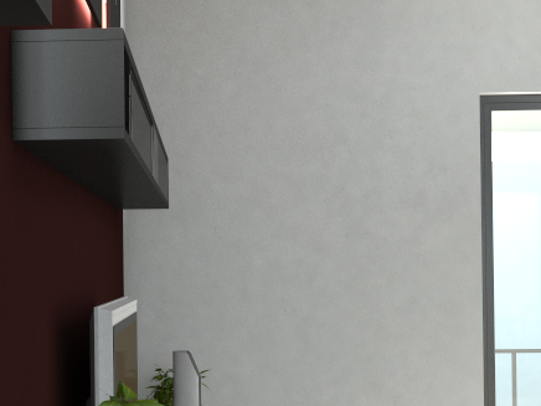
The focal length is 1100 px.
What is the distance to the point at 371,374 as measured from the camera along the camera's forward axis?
697 centimetres

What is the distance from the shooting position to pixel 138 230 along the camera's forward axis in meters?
6.93

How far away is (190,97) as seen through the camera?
700 centimetres

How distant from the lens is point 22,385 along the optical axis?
3.04 m

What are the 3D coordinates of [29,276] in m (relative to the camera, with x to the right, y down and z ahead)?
(-0.71, 0.21, 3.19)

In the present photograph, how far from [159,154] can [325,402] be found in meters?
2.36

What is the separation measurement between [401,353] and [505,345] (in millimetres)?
684

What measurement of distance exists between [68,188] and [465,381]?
144 inches

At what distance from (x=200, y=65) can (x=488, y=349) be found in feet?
8.42

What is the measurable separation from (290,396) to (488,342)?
131 cm

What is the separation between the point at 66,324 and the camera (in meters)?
4.02

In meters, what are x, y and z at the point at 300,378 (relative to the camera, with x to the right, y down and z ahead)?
(0.19, 1.10, 6.94)

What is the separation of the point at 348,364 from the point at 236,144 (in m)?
1.55

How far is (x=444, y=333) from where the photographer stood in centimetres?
701

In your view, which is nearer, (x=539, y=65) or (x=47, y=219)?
(x=47, y=219)

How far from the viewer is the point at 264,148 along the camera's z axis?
7012mm

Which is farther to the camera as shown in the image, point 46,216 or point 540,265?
point 540,265

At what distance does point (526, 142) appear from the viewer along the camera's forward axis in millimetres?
7214

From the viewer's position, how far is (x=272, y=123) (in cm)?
702

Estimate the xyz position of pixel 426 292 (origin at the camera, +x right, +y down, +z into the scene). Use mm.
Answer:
(971, 564, 7016)

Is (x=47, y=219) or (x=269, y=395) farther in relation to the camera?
(x=269, y=395)
